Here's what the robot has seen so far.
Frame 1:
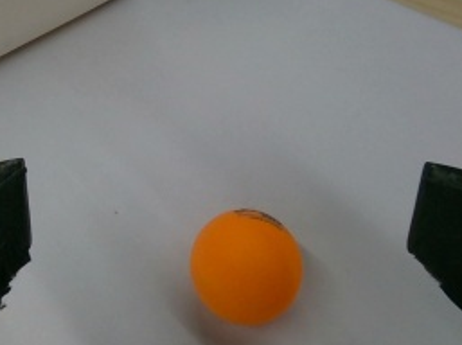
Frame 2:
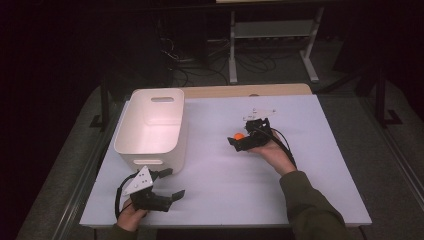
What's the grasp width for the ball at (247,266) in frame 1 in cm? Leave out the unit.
3.8
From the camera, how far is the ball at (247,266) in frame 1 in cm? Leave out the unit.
12.9
